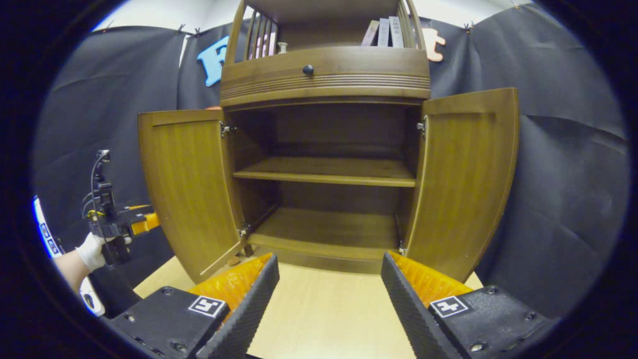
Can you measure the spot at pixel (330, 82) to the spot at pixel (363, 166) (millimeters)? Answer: 314 millimeters or so.
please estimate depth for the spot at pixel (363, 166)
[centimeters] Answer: 61.9 centimeters, roughly.
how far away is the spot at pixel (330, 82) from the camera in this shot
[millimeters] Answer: Estimated at 417 millimeters.
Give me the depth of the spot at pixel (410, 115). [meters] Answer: It's roughly 0.560 meters from the lens.
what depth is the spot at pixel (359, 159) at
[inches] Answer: It's roughly 28.4 inches from the lens.
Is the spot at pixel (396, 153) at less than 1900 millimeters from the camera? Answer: Yes
